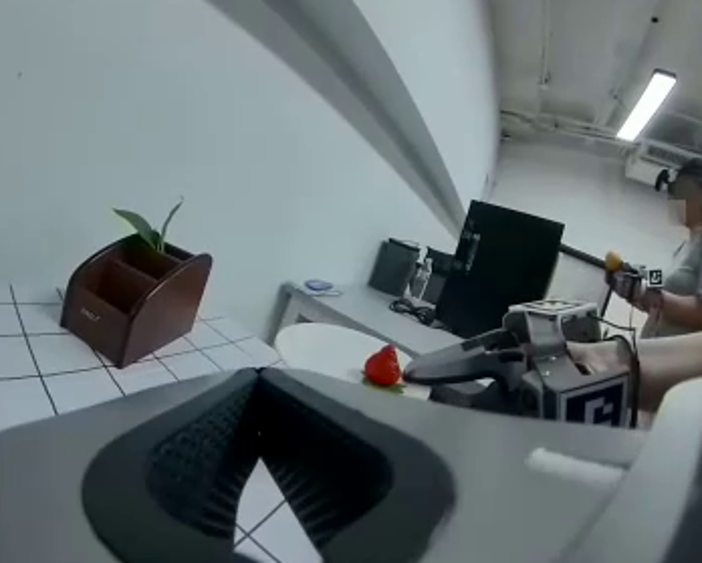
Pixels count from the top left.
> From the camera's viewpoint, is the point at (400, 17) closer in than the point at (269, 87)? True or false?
false
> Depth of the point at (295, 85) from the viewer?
~24.6 in
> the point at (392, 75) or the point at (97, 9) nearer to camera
the point at (97, 9)
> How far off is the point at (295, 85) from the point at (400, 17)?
~16.3 in
